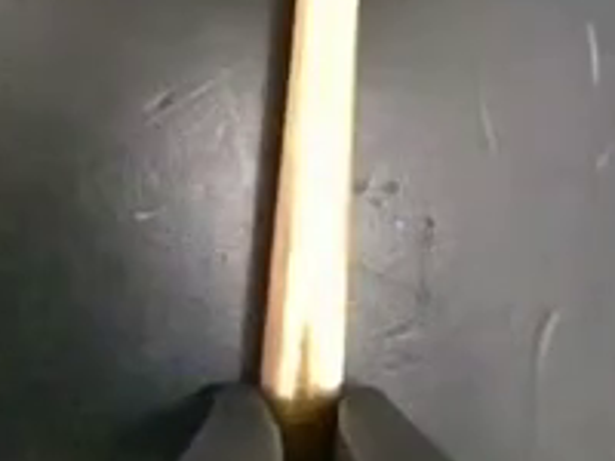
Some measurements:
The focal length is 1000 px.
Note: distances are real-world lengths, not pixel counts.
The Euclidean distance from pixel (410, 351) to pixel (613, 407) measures 0.8 inches.
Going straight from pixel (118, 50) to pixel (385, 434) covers 1.6 inches.
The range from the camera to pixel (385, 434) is 3.5 inches.
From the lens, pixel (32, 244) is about 3.3 inches away.
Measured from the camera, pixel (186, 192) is 3.5 inches away.
